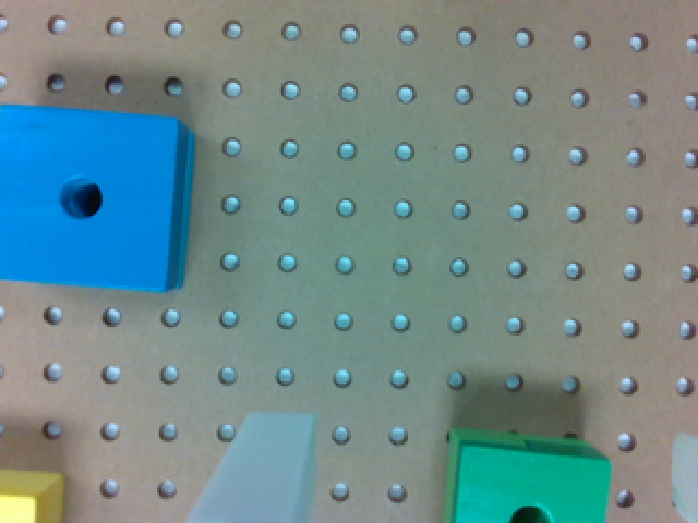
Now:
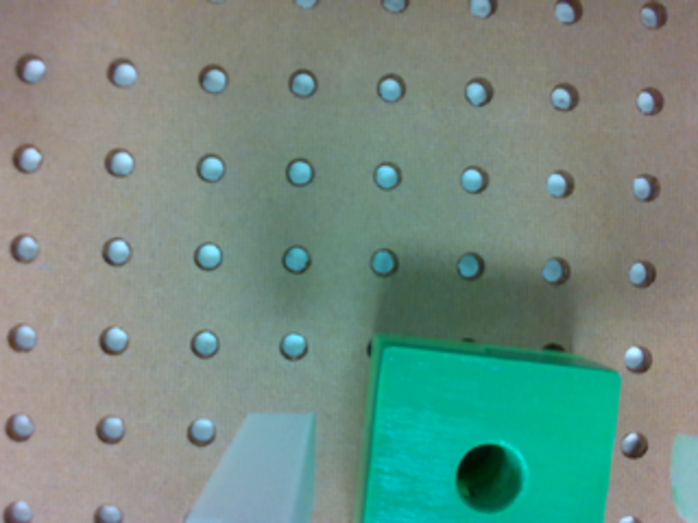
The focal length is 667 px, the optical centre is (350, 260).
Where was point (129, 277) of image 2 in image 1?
[293, 393]
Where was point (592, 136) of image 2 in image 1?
[593, 295]
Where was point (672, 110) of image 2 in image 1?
[648, 278]
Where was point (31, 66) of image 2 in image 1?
[230, 260]
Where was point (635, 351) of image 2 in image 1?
[625, 436]
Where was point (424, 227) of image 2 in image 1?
[482, 357]
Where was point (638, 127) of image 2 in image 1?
[624, 289]
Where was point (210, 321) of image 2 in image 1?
[344, 420]
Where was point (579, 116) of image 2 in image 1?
[584, 284]
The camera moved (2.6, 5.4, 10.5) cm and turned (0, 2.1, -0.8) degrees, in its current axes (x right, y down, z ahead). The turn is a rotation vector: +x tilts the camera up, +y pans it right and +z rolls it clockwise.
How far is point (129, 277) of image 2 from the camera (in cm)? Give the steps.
Same point in image 1: (293, 393)
Lens distortion: small
Corrected for the turn = (293, 393) rotated by (0, -2.1, 0.8) degrees = (266, 393)
Parallax in x = 266 - 129 = 137 px
Pixels from centre = 266 - 350 = -84 px
Depth = (focal length * move right - pixels from centre * move ahead) / parallax = (667 * 2.6 - (-84) * 10.5) / 137 = (1734.2 - (-882)) / 137 = 2616.2 / 137 = 19.1 cm
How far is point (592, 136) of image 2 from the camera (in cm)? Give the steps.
Same point in image 1: (593, 295)
Lens distortion: small
Corrected for the turn = (593, 295) rotated by (0, -2.1, 0.8) degrees = (565, 298)
Parallax in y = 298 - 136 = 162 px
Pixels from centre = 298 - 260 = 38 px
Depth = (focal length * move down - pixels from centre * move ahead) / parallax = (667 * 5.4 - 38 * 10.5) / 162 = (3601.8 - 399) / 162 = 3202.8 / 162 = 19.8 cm
